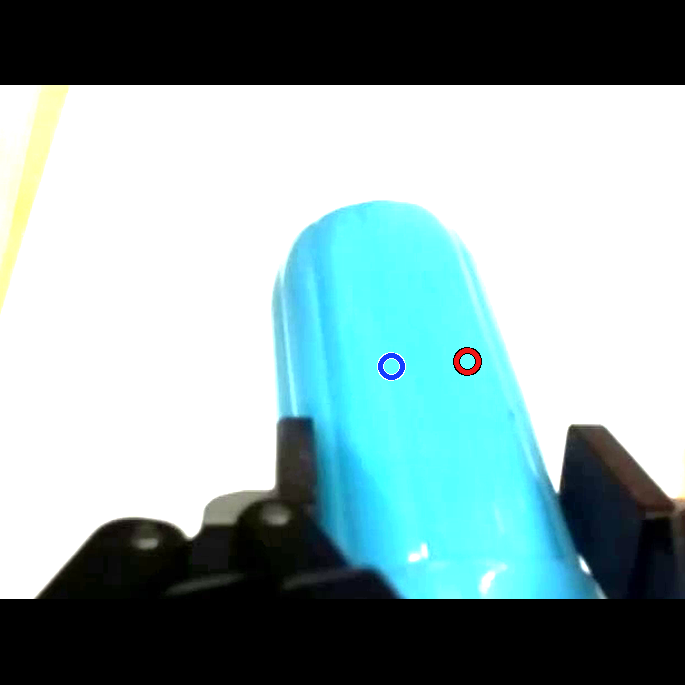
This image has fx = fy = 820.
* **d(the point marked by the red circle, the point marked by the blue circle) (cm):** 1.6
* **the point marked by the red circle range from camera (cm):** 16.6
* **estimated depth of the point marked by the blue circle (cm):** 16.2
